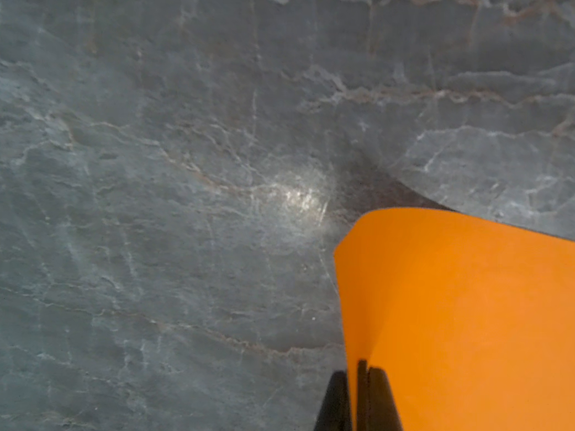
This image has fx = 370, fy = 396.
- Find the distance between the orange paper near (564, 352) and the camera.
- Roughly 4 in.
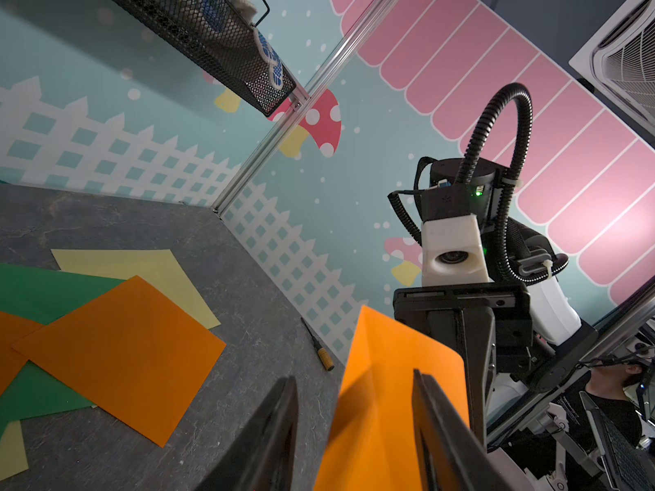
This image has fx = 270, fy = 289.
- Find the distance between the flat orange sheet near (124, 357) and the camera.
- Roughly 15 in.
